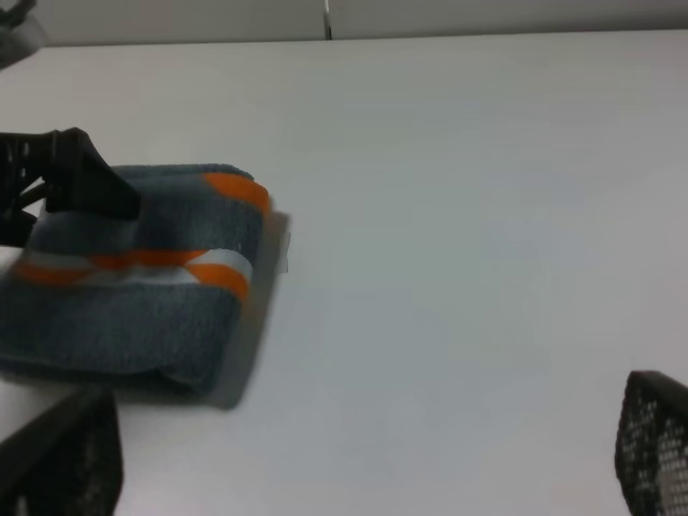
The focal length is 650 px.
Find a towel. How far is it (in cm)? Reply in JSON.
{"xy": [113, 301], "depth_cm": 43.6}
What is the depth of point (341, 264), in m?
0.477
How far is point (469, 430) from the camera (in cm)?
39.0
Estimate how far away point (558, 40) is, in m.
0.637
